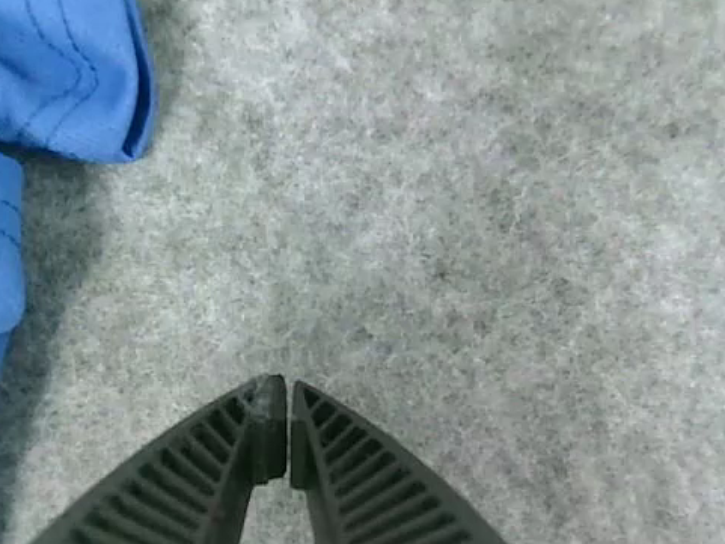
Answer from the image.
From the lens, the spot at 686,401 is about 13.8 centimetres away.
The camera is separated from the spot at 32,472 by 13.3 centimetres.
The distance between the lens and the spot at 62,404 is 13.5 centimetres.
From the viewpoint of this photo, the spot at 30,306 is 13.7 centimetres away.
